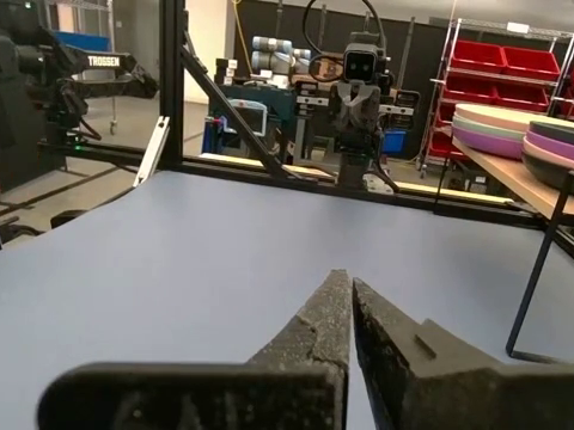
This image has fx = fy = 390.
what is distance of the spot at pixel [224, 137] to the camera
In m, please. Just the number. 2.882
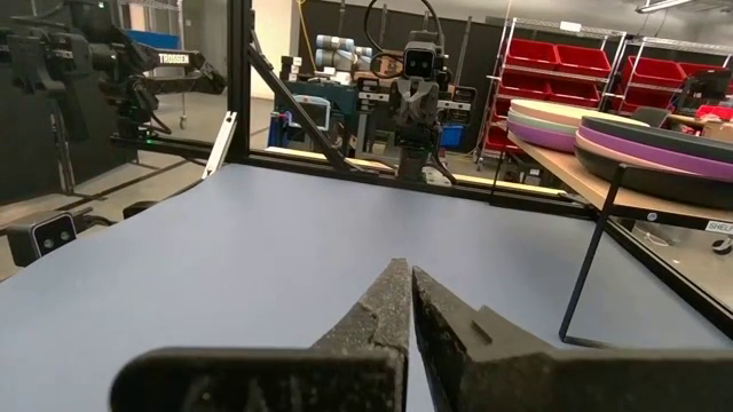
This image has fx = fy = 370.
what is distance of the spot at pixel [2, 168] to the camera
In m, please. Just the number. 2.038
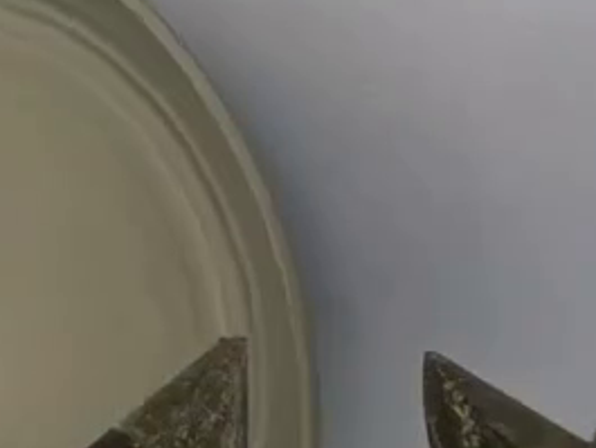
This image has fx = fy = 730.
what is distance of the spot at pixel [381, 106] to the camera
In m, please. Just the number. 0.142
